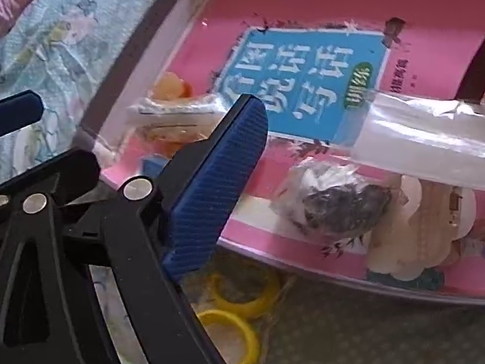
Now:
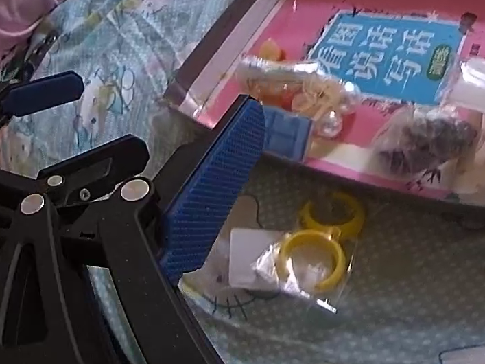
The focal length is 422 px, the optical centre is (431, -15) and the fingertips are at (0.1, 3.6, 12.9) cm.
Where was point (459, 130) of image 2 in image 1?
[363, 199]
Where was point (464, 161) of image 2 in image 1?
[379, 233]
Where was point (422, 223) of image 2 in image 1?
[345, 296]
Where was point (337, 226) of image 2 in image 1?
[246, 305]
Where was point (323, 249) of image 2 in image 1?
[232, 331]
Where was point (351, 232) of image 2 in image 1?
[263, 309]
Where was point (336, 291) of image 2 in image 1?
out of view
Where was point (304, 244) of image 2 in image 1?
[211, 323]
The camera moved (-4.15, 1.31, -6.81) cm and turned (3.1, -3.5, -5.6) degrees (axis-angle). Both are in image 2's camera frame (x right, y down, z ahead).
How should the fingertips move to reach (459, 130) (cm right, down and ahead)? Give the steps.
In image 1: (363, 199)
Lens distortion: too large to triangulate
Depth by eye ≈ 21.6 cm
Right of the camera ≈ 1.5 cm
Down from the camera ≈ 7.7 cm
From the fingertips = (right, down, depth) - fingertips = (1.5, 7.7, 21.6) - (0.1, 3.6, 12.9) = (1.4, 4.1, 8.7) cm
Is that point where the fingertips would close? no
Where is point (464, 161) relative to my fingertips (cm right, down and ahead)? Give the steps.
In image 1: (379, 233)
Lens distortion: too large to triangulate
Depth by eye ≈ 22.1 cm
Right of the camera ≈ 1.8 cm
Down from the camera ≈ 9.8 cm
From the fingertips = (right, down, depth) - fingertips = (1.8, 9.8, 22.1) - (0.1, 3.6, 12.9) = (1.7, 6.2, 9.2) cm
Is that point where the fingertips would close? no
